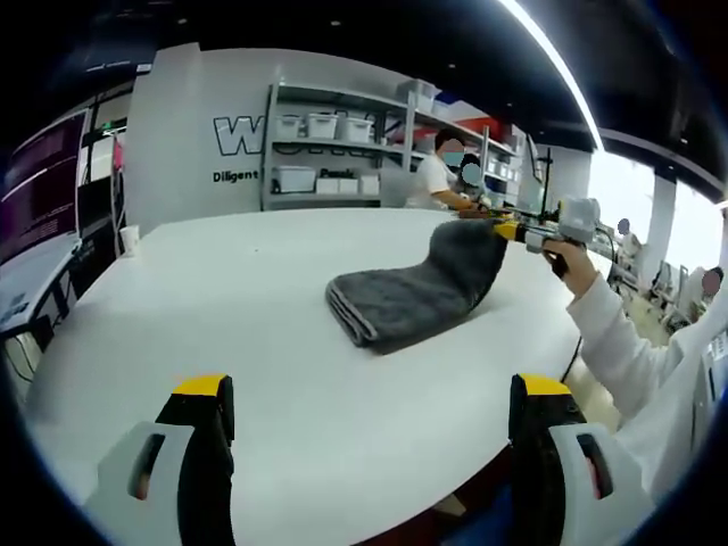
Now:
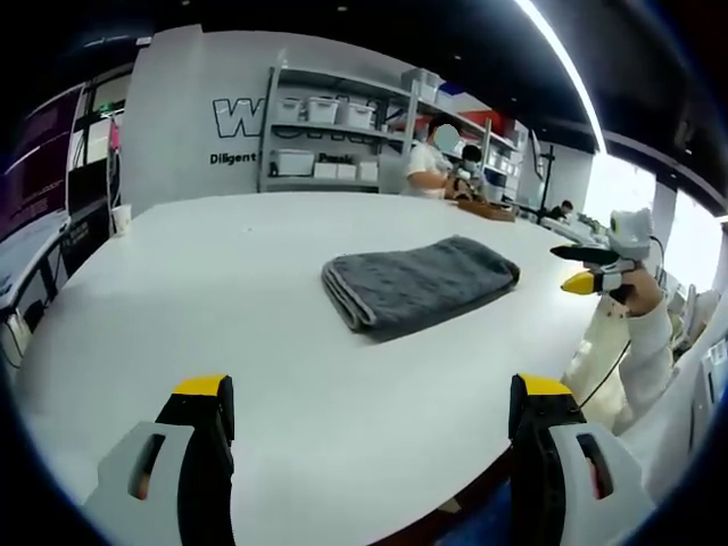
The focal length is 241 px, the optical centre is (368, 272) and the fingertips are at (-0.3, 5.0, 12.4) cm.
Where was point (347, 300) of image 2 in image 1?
[350, 317]
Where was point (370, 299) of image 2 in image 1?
[372, 315]
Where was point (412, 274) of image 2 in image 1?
[412, 290]
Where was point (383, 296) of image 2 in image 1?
[385, 312]
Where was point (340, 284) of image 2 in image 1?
[343, 302]
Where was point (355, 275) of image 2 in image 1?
[357, 293]
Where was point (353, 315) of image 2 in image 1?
[356, 331]
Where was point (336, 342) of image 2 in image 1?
[338, 357]
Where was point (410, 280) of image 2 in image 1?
[410, 295]
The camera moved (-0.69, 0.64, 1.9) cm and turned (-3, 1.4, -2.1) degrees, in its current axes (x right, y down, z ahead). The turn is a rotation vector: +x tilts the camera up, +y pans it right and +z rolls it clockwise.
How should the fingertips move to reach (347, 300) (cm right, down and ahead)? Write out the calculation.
Match in image 1: (350, 317)
Lens distortion: small
Corrected for the turn = (350, 317) rotated by (3, -1.4, 2.1) degrees = (343, 303)
Disparity in x = 343 − 347 = -4 px, too small to triangulate
Depth by eye ≈ 29.2 cm
Right of the camera = (x − centre x) × depth ÷ focal length = (347 − 368) × 29.2 ÷ 241 = -2.5 cm
Down from the camera = (y − centre y) × depth ÷ focal length = (300 − 272) × 29.2 ÷ 241 = 3.4 cm
From the fingertips = (right, down, depth) − fingertips = (-2.5, 3.4, 29.2) − (-0.3, 5.0, 12.4) = (-2.2, -1.6, 16.8) cm
Between the fingers? no
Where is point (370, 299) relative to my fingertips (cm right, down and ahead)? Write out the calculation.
Match in image 1: (372, 315)
Lens distortion: small
Corrected for the turn = (372, 315) rotated by (3, -1.4, 2.1) degrees = (365, 302)
Disparity in x = 365 − 370 = -5 px, too small to triangulate
Depth by eye ≈ 28.3 cm
Right of the camera = (x − centre x) × depth ÷ focal length = (370 − 368) × 28.3 ÷ 241 = 0.2 cm
Down from the camera = (y − centre y) × depth ÷ focal length = (299 − 272) × 28.3 ÷ 241 = 3.2 cm
From the fingertips = (right, down, depth) − fingertips = (0.2, 3.2, 28.3) − (-0.3, 5.0, 12.4) = (0.5, -1.8, 15.9) cm
Between the fingers? no
